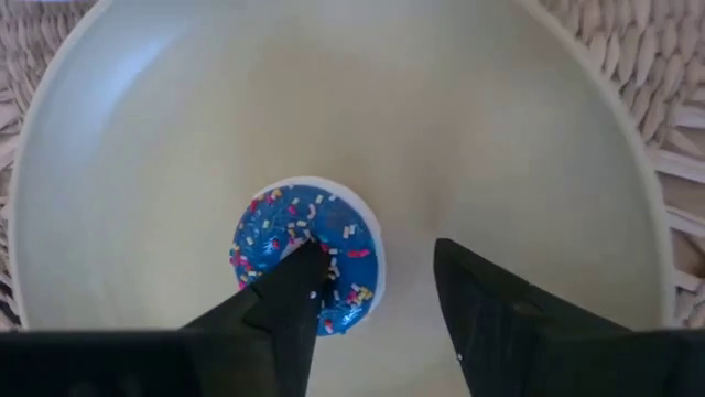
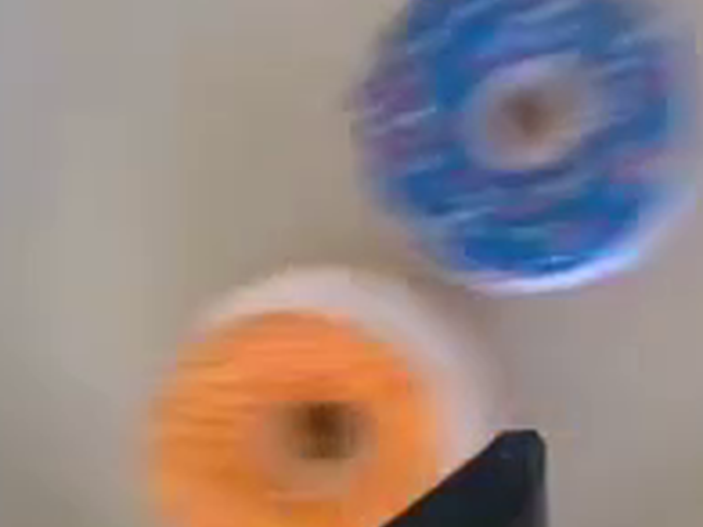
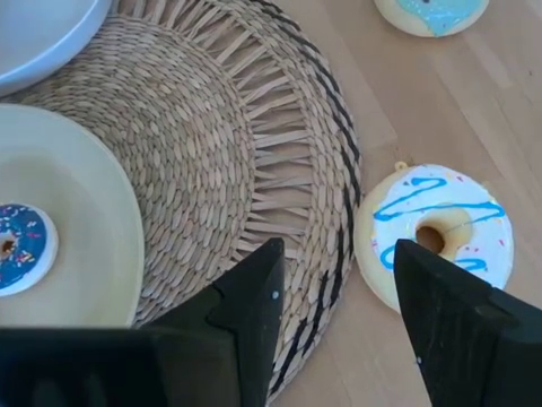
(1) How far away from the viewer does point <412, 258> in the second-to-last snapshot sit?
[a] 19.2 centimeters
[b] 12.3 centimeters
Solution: a
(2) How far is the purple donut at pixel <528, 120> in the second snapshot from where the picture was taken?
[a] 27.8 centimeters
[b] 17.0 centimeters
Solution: b
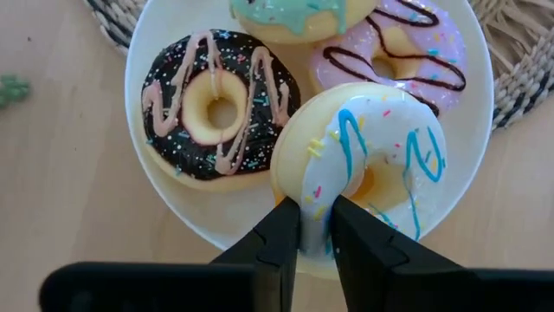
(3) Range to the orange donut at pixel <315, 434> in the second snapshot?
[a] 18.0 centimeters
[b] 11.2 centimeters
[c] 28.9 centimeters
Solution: a
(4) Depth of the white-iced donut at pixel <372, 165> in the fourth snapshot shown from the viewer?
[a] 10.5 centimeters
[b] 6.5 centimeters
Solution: a
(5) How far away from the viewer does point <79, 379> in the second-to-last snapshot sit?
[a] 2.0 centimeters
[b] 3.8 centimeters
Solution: b
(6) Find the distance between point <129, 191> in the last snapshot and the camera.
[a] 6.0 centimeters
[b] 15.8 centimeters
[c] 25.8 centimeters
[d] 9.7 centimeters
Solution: b
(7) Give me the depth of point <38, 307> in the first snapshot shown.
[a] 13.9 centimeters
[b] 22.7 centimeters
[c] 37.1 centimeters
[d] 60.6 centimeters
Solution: a
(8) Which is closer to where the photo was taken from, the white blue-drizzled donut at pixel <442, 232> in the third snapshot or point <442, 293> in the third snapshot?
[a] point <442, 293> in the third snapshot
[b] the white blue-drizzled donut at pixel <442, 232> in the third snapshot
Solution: a
